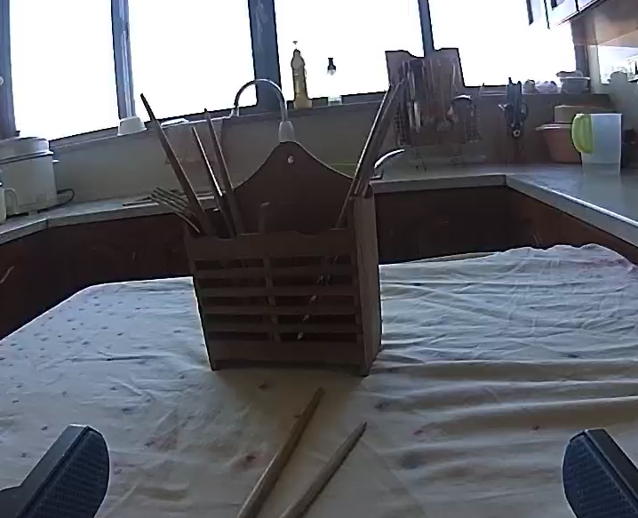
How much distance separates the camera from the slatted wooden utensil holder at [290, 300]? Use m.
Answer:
0.44
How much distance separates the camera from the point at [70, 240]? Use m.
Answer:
1.67
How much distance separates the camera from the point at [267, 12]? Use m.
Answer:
2.16
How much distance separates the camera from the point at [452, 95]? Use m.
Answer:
1.78
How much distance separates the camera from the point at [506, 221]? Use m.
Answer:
1.48
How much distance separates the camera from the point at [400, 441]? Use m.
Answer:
0.33
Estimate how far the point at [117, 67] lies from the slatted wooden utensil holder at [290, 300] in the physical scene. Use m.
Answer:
2.24
